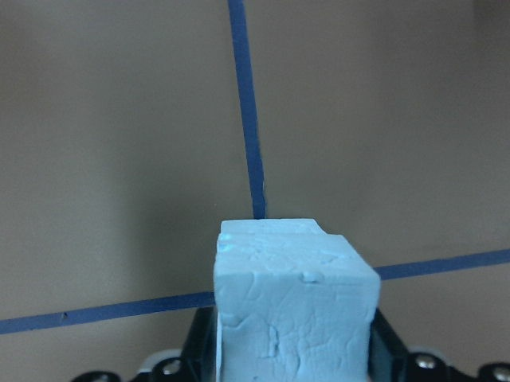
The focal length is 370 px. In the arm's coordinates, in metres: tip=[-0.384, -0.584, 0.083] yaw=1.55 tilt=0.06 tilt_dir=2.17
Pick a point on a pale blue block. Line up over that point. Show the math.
Pale blue block: pixel (295, 319)
Spot straight below the gripper: (285, 324)
Offset right in the image ≈ 0.002 m
Offset up in the image ≈ 0.010 m
Image right, in the arm's axes = (cos(yaw), sin(yaw)) = (cos(1.55), sin(1.55)) = (0.021, 1.000)
Image up, in the arm's axes = (-sin(yaw), cos(yaw)) = (-1.000, 0.021)
Move = offset right × image right + offset up × image up = 0.002 × (0.021, 1.000) + 0.010 × (-1.000, 0.021) = (-0.010, 0.002) m
Goal = tip + move = (-0.384, -0.584) + (-0.010, 0.002) = (-0.394, -0.582) m
Length of the move = √((-0.010)² + 0.002²) = 0.010 m
Lined up already (within 0.02 m)? 0.010 < 0.02, so yes
